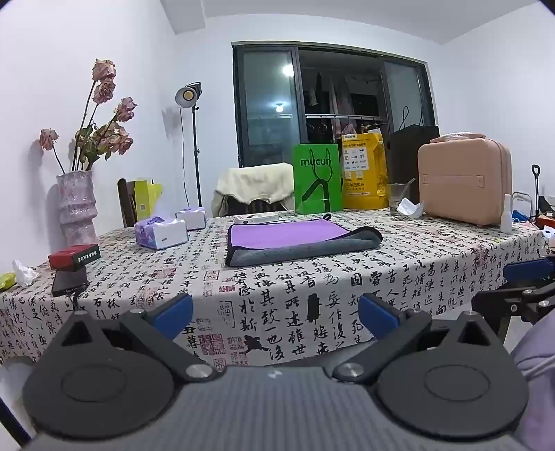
If I'm looking through this camera, how far away is pixel column 126, row 272? Answer in a sentence.

The estimated depth of pixel column 126, row 272 from the camera is 43.0 cm.

Is it pixel column 436, row 114 or pixel column 422, row 134 that's closer to the camera? Answer in a sentence.

Between pixel column 436, row 114 and pixel column 422, row 134, the one more in the foreground is pixel column 422, row 134.

Could you figure out which of pixel column 80, row 178 and pixel column 323, row 40 is farther away? Answer in a sentence.

Of pixel column 80, row 178 and pixel column 323, row 40, the camera is farther from pixel column 323, row 40.

